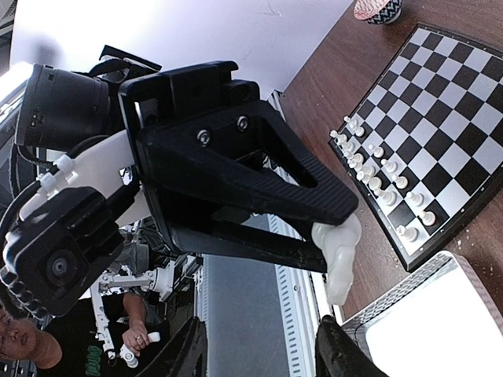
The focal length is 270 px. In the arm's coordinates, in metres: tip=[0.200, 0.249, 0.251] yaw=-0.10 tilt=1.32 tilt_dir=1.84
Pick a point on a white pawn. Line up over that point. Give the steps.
White pawn: pixel (407, 233)
Where the gripper would land: (454, 325)
Gap right in the image ≈ -0.012 m
Gap up in the image ≈ 0.112 m
Image right, in the arm's axes = (cos(yaw), sin(yaw)) = (cos(-0.10), sin(-0.10)) = (0.995, -0.100)
Image up, in the arm's axes = (-sin(yaw), cos(yaw)) = (0.100, 0.995)
Move = gap right × image right + gap up × image up = -0.012 × (0.995, -0.100) + 0.112 × (0.100, 0.995) = (-0.001, 0.113) m
Target = tip + move = (0.200, 0.249) + (-0.001, 0.113) = (0.199, 0.362) m
Length of the move = √((-0.001)² + 0.113²) = 0.113 m
Lined up before the move (within 0.02 m)? 0.113 ≥ 0.02, so no
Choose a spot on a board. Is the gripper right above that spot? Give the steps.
Board: pixel (432, 110)
Where the gripper would land: (454, 325)
Gap right in the image ≈ 0.090 m, after correcting for the viewing angle (in raw pixels, the point is left of the landing spot)
Gap up in the image ≈ 0.240 m
Image right, in the arm's axes = (cos(yaw), sin(yaw)) = (cos(-0.10), sin(-0.10)) = (0.995, -0.100)
Image up, in the arm's axes = (-sin(yaw), cos(yaw)) = (0.100, 0.995)
Move = gap right × image right + gap up × image up = 0.090 × (0.995, -0.100) + 0.240 × (0.100, 0.995) = (0.114, 0.230) m
Target = tip + move = (0.200, 0.249) + (0.114, 0.230) = (0.314, 0.479) m
Length of the move = √(0.114² + 0.230²) = 0.257 m
Lined up (within 0.02 m)? 0.257 ≥ 0.02, so no
